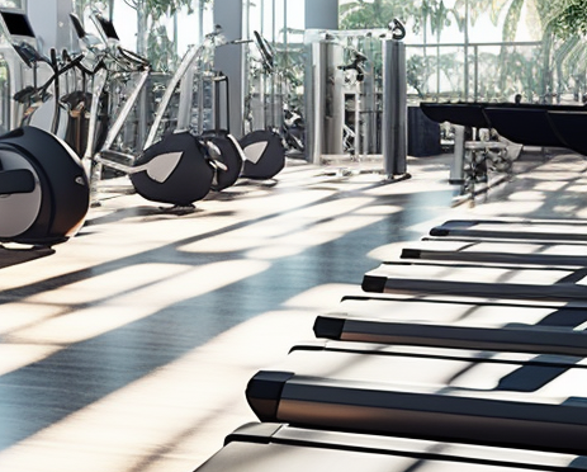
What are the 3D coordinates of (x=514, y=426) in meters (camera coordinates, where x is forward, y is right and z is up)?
(2.50, 0.44, -0.38)

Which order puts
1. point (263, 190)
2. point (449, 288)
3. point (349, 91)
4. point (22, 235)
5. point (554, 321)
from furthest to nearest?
point (349, 91), point (263, 190), point (22, 235), point (449, 288), point (554, 321)

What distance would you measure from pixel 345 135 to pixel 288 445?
36.2 ft

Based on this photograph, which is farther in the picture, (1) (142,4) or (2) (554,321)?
(1) (142,4)

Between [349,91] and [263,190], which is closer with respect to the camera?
[263,190]

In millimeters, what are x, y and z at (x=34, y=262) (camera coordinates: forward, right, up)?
(5911, -1257, -127)

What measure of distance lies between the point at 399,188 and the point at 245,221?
10.8 feet

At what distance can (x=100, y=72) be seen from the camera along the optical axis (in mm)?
10439

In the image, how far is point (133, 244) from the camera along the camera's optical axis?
671cm

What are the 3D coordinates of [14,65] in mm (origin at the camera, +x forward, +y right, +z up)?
(7668, -1763, 1080)

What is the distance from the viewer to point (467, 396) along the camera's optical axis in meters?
2.61

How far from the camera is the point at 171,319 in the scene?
177 inches

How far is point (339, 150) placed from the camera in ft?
41.9

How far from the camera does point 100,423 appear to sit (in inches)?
118

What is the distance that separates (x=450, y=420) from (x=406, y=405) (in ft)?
0.34

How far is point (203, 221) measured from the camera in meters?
8.03

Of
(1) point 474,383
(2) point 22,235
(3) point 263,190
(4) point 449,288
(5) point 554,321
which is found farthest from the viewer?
(3) point 263,190

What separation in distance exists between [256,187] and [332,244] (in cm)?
425

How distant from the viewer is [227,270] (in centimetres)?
579

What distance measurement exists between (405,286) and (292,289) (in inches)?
33.6

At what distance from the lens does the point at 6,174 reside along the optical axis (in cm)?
606

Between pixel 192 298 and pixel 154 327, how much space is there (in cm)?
66

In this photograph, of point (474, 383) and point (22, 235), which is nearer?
point (474, 383)
